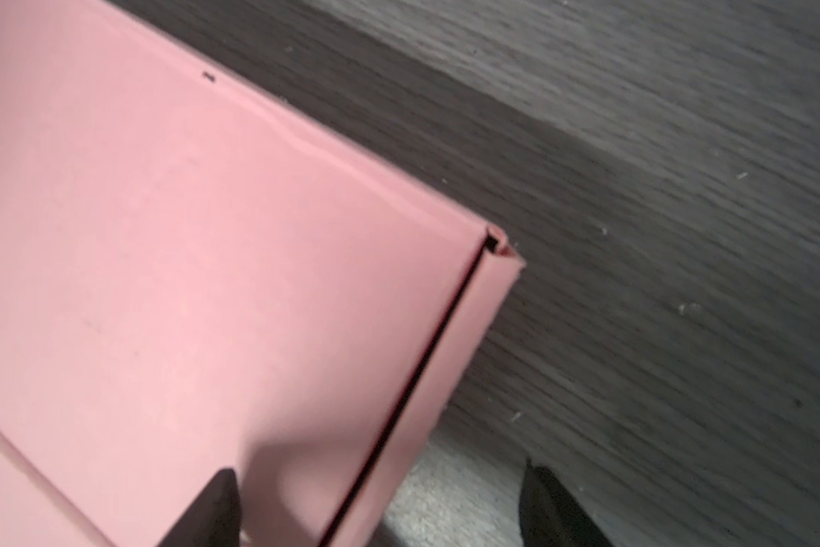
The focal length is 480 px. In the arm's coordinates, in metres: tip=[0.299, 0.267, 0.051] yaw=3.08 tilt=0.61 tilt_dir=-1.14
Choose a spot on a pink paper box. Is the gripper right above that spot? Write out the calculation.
Pink paper box: pixel (203, 293)
Spot straight below the gripper: (378, 492)
Gap right in the image ~ -0.036 m
Gap up in the image ~ 0.037 m
Image right, in the arm's axes = (cos(yaw), sin(yaw)) = (cos(3.08), sin(3.08)) = (-0.998, 0.062)
Image up, in the arm's axes = (-sin(yaw), cos(yaw)) = (-0.062, -0.998)
Move = gap right * image right + gap up * image up = -0.036 * (-0.998, 0.062) + 0.037 * (-0.062, -0.998) = (0.034, -0.039) m
Target = tip + move = (0.299, 0.267) + (0.034, -0.039) = (0.333, 0.228) m
Length of the move = sqrt(0.034**2 + (-0.039)**2) = 0.052 m
Lined up (within 0.02 m)? 0.052 >= 0.02, so no
